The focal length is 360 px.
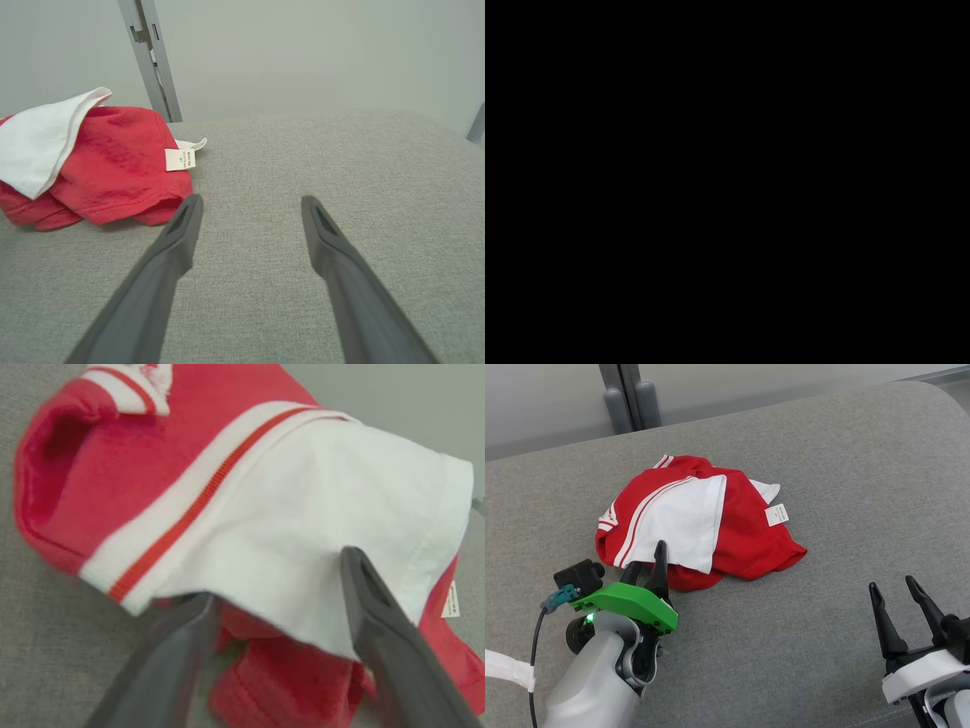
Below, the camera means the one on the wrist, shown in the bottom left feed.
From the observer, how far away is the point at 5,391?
0.166 metres

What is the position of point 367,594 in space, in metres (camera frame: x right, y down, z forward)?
(0.030, 0.012, 0.084)

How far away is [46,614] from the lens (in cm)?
12.5

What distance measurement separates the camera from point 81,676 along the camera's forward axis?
4.75 inches

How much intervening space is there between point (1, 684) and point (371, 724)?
154mm

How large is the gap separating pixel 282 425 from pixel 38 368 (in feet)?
0.473

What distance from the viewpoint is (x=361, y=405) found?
26.00 inches

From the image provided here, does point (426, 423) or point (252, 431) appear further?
point (426, 423)

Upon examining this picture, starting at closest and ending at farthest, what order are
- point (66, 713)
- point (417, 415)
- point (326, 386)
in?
point (66, 713), point (326, 386), point (417, 415)

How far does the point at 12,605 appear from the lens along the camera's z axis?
0.398ft

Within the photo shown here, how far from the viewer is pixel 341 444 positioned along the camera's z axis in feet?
0.401

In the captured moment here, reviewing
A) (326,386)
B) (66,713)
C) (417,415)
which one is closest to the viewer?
(66,713)

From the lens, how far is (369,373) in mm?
606

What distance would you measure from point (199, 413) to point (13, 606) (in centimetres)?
8.7

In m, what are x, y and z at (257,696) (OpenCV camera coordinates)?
(0.006, 0.053, 0.125)

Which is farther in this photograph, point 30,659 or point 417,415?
point 417,415

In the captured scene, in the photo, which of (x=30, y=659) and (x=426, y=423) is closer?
(x=30, y=659)

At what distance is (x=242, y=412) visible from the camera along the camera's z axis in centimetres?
11.6

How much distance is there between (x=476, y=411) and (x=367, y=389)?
275 millimetres

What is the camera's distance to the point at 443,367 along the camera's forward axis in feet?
1.993

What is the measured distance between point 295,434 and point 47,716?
11.7cm

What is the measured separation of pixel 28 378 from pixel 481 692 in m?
0.288

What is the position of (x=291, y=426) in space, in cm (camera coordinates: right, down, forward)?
(1.7, -4.1, 11.8)
